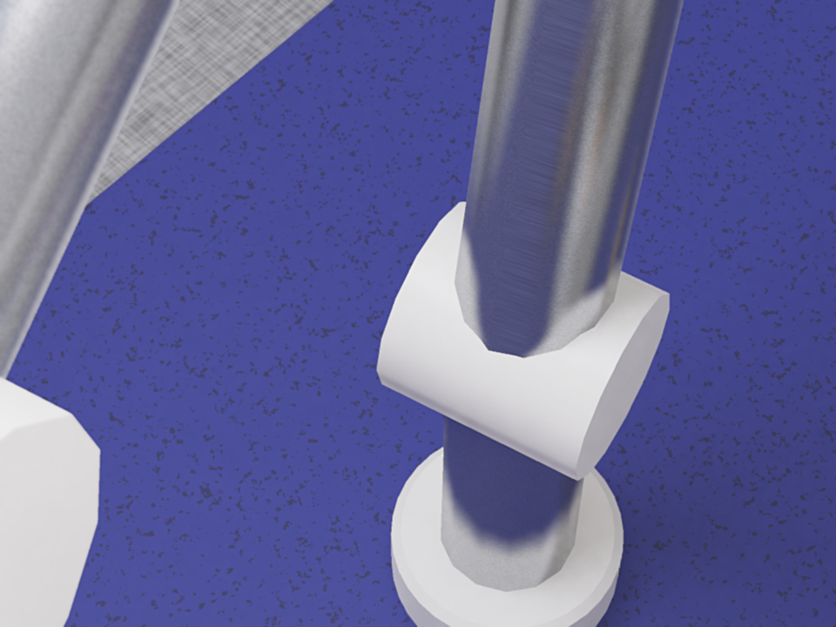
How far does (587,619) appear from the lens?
100.9cm

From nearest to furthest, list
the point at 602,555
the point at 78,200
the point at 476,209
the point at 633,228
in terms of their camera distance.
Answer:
the point at 78,200
the point at 476,209
the point at 602,555
the point at 633,228

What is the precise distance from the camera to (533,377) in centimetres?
84.0

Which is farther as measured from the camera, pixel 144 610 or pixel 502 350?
pixel 144 610

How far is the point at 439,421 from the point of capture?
42.62 inches

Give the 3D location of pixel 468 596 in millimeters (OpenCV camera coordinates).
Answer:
(21, 118, 1001)

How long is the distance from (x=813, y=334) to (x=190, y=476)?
0.293m

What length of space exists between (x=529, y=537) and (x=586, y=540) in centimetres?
6.1

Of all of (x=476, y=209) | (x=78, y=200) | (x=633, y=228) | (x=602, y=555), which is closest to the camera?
(x=78, y=200)

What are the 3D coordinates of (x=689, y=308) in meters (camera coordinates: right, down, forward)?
(0.126, -0.002, 1.113)

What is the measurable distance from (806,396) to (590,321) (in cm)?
28.4

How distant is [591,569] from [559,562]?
0.017 meters

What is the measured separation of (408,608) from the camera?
1.024 meters

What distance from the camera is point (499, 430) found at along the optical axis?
0.859 metres

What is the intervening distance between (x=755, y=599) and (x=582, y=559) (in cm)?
8.5

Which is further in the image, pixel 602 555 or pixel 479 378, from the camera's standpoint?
pixel 602 555

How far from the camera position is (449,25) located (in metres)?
1.195

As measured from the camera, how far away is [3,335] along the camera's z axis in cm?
32.5

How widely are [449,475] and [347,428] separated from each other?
14.0 cm

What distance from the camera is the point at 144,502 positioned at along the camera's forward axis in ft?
3.481

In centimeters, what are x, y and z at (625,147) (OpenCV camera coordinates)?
(6.6, -5.3, 76.2)

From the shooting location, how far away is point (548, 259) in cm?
79.7
